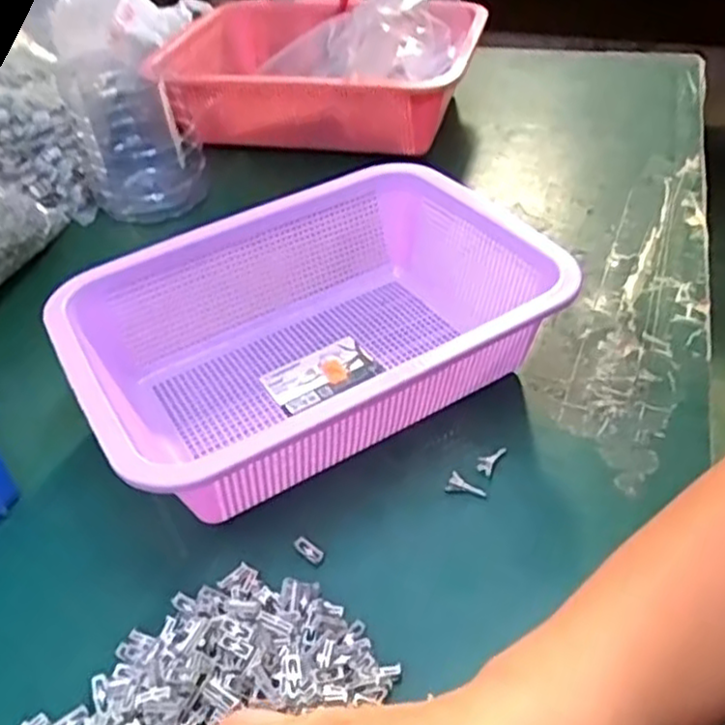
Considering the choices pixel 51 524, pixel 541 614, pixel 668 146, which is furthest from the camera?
pixel 668 146

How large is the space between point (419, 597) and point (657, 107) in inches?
21.93

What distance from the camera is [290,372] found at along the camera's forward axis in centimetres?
45.4

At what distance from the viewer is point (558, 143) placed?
661 millimetres

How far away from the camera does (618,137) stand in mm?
648

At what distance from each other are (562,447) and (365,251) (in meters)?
0.201

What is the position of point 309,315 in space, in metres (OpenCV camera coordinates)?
(-0.037, -0.033, 0.511)

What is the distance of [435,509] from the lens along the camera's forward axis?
0.378 meters

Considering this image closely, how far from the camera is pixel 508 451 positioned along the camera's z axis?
400mm

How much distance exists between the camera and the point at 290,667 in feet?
0.988

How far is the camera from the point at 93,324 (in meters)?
0.428

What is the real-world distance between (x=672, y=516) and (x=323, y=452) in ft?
0.567

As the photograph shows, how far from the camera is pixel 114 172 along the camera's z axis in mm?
588

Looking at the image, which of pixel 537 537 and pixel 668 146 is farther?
pixel 668 146

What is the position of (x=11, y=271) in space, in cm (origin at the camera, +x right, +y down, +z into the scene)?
(-26.3, -6.8, 54.3)

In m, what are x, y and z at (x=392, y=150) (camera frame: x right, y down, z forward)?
(0.027, -0.188, 0.643)

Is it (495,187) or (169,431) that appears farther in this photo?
(495,187)

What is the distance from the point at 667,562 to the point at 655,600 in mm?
19

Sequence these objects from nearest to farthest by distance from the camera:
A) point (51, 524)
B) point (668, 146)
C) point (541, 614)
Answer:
point (541, 614), point (51, 524), point (668, 146)

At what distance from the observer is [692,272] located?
514mm

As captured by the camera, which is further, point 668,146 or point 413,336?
point 668,146

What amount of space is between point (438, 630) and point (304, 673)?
64 mm

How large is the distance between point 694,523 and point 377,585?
14.2 centimetres
